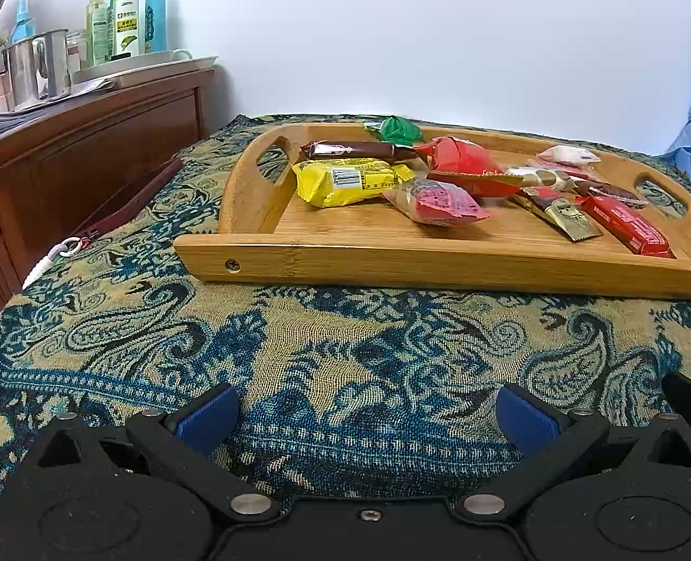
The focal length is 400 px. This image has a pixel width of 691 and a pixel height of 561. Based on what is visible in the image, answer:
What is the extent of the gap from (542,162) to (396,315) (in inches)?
10.44

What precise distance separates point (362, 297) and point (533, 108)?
0.647 metres

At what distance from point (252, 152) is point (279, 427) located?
193mm

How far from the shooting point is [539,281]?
0.608ft

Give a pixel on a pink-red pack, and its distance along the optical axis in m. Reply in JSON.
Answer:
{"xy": [438, 203], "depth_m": 0.209}

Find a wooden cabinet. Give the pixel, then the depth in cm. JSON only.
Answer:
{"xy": [68, 166], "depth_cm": 30.9}

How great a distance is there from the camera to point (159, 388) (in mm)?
153

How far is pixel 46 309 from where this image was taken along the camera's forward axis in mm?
202

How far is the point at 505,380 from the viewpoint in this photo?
0.152 metres

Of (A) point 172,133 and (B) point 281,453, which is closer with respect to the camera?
(B) point 281,453

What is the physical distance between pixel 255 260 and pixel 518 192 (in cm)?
18.6

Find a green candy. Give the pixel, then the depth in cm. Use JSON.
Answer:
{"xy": [396, 130], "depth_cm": 34.1}

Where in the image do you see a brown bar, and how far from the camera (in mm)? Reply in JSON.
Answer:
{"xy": [356, 150], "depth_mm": 300}

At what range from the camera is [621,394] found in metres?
0.141

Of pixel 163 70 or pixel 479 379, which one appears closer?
pixel 479 379

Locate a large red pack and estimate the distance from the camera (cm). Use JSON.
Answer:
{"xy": [460, 158], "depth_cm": 25.2}

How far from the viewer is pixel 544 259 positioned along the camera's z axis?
0.579 feet

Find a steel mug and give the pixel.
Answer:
(39, 67)

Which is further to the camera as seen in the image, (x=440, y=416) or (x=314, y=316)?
(x=314, y=316)

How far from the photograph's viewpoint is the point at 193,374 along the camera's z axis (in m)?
0.159

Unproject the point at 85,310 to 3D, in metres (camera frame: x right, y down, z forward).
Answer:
(-0.154, 0.016, 0.198)

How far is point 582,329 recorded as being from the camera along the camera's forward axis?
0.175 m

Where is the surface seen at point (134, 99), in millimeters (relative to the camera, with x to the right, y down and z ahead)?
(-257, -219, 395)
